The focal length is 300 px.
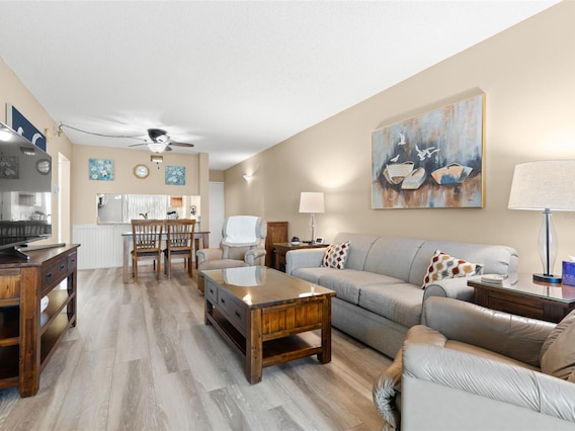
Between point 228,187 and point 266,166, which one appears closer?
point 266,166

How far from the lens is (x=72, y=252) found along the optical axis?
2573 millimetres

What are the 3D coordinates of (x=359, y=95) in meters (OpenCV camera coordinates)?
(0.83, -1.39, 3.52)

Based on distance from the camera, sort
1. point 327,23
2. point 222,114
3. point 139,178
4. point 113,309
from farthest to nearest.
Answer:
point 139,178 → point 222,114 → point 113,309 → point 327,23

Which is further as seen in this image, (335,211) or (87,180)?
(87,180)

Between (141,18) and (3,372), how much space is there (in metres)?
2.38

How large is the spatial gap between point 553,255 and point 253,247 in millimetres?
3473

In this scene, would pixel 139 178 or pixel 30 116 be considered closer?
pixel 30 116

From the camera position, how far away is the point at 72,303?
8.83 ft

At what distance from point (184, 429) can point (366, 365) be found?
1.24 metres

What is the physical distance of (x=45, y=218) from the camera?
8.21ft

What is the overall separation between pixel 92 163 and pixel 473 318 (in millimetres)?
6557

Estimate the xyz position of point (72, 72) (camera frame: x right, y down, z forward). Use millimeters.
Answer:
(-2065, -1372, 2806)

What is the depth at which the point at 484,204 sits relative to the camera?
2.50 m

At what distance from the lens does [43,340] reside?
2059 millimetres

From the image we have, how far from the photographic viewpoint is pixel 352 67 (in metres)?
2.82

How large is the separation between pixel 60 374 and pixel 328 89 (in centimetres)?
340

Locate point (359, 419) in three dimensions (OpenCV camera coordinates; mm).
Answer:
(364, 1035, 1543)

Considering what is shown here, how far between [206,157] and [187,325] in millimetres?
4575

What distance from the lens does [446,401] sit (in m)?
0.96

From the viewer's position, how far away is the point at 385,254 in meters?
3.01

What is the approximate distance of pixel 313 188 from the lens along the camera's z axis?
468 centimetres

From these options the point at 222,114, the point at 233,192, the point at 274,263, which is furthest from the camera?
the point at 233,192
